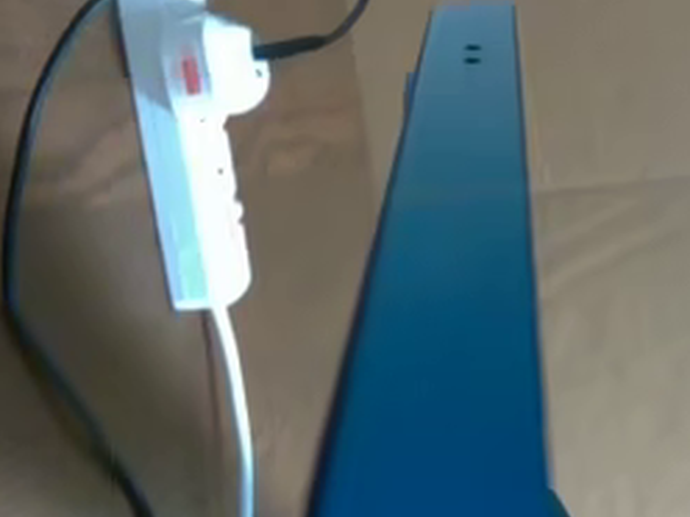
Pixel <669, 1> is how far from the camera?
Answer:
The camera is 78.3cm from pixel <669, 1>.
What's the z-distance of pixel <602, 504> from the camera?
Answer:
Maybe 89.2cm.
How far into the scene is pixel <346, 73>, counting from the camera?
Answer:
Somewhere near 86.2cm.
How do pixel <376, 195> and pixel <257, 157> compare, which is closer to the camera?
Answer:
Closer: pixel <257, 157>
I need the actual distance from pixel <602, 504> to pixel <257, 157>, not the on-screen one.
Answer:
I get 51.5cm.
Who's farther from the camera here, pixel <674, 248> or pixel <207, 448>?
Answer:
It's pixel <674, 248>.
